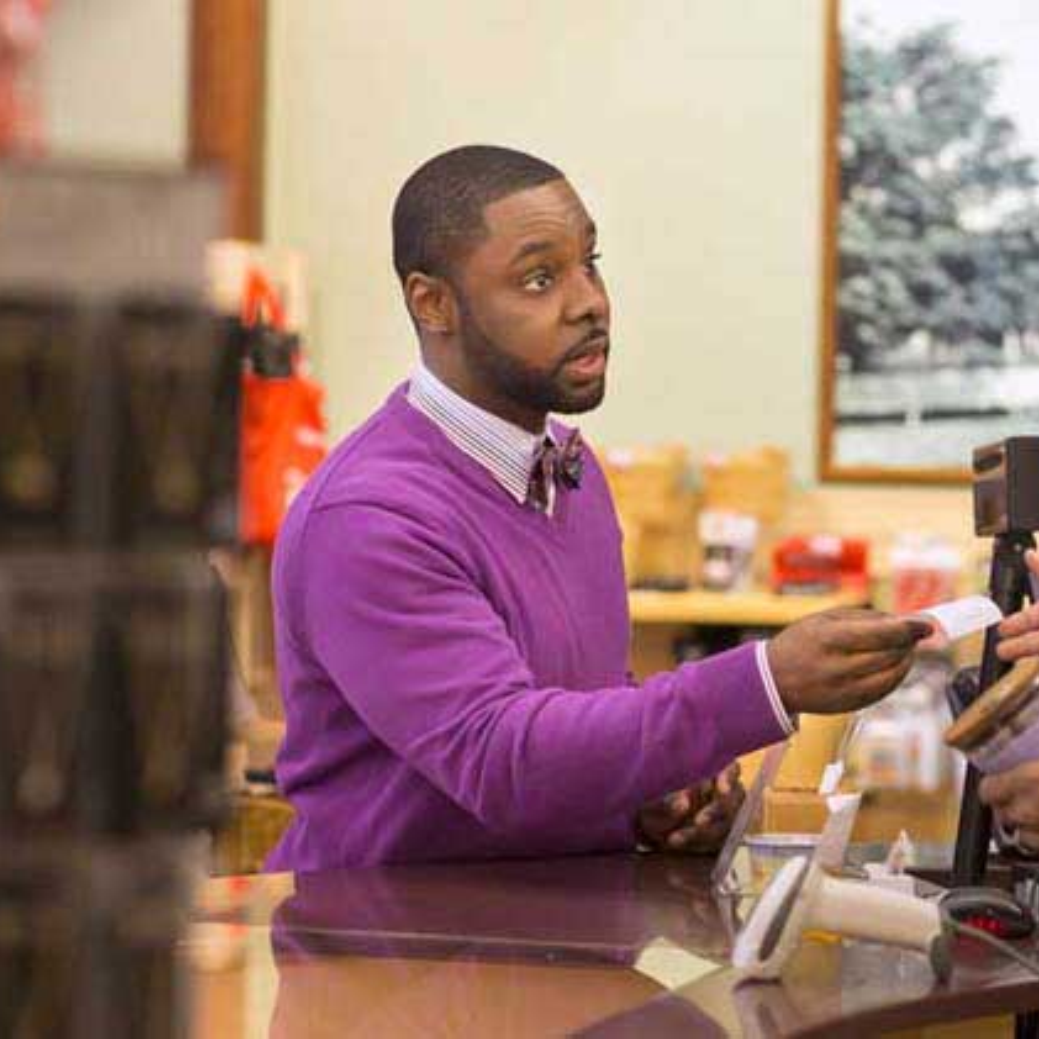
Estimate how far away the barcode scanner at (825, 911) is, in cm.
226.8
